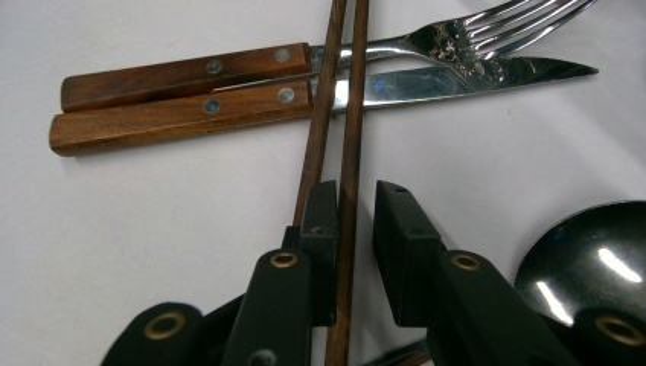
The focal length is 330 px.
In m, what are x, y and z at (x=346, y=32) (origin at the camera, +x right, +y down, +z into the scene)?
(0.010, -0.064, 0.139)

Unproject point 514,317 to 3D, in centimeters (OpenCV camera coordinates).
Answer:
(3.2, 2.2, 5.4)

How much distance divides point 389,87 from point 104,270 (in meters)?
0.120

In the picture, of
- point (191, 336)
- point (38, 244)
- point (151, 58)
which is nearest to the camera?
point (191, 336)

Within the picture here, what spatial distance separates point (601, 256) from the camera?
0.091 m

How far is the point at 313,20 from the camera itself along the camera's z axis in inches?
5.60

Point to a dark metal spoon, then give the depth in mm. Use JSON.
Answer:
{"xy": [585, 258], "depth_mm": 93}

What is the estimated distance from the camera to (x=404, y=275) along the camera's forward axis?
0.236 ft

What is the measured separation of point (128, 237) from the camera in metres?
0.116

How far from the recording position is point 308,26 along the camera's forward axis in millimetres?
141

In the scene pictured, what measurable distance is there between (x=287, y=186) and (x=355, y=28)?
0.071 metres

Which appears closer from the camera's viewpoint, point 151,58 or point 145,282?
point 145,282

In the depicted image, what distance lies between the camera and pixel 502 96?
0.125 metres

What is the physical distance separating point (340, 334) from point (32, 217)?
11.9 cm

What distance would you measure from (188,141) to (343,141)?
0.060m

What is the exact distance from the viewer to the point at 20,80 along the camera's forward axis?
5.57 inches

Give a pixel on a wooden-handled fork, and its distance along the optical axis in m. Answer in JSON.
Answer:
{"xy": [189, 73], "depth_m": 0.124}

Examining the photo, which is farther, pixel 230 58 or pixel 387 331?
pixel 230 58

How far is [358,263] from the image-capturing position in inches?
3.74
